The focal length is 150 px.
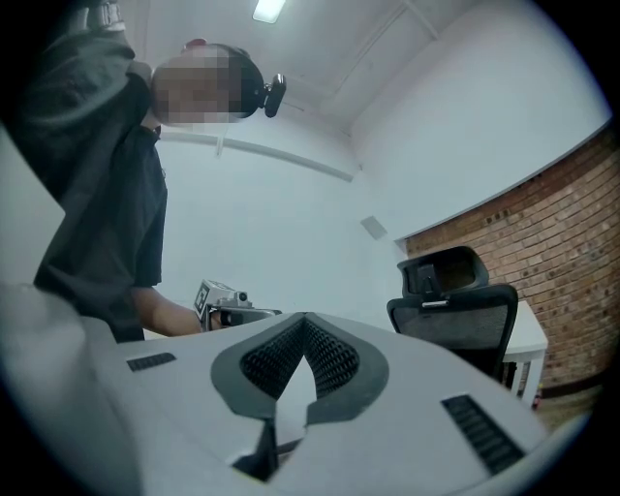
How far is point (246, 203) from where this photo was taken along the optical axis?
88.0cm

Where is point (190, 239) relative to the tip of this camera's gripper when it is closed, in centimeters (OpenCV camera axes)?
(-63.1, -8.0, 55.4)

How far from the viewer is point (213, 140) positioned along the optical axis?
90.0 cm

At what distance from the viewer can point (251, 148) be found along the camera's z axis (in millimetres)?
1050

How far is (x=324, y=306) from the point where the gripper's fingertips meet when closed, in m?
0.844

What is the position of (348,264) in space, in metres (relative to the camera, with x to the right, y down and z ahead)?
(0.292, 0.152, 1.075)

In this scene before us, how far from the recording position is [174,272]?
57.4cm

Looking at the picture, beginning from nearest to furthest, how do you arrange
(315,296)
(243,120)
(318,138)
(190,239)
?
(190,239)
(315,296)
(243,120)
(318,138)

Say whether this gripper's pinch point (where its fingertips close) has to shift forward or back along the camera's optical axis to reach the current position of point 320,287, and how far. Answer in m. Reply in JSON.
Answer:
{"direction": "forward", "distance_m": 0.805}

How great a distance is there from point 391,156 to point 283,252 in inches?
54.74

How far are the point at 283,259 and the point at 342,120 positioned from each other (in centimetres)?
208.0

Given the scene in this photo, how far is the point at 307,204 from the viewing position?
110.0 cm

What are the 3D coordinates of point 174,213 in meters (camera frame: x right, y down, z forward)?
(-0.769, -0.178, 0.655)

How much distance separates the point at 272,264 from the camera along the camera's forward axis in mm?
824

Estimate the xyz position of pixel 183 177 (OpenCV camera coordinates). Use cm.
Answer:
(-82.1, -43.8, 73.3)

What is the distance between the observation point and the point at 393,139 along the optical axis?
3.898ft

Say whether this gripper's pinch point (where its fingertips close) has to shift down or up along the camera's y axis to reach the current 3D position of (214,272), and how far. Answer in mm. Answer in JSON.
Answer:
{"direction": "down", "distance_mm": 91}

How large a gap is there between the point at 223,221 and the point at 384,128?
1.844 meters

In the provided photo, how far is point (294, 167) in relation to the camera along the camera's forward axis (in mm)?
1186

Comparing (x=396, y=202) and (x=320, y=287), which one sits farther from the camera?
(x=396, y=202)

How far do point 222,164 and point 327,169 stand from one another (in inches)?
36.84

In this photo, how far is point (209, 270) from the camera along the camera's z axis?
0.661m

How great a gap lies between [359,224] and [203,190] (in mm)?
1255

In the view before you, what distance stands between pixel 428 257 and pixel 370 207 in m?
1.079

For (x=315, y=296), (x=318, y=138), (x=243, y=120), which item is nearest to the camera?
(x=315, y=296)

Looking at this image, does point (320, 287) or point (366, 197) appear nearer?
point (320, 287)
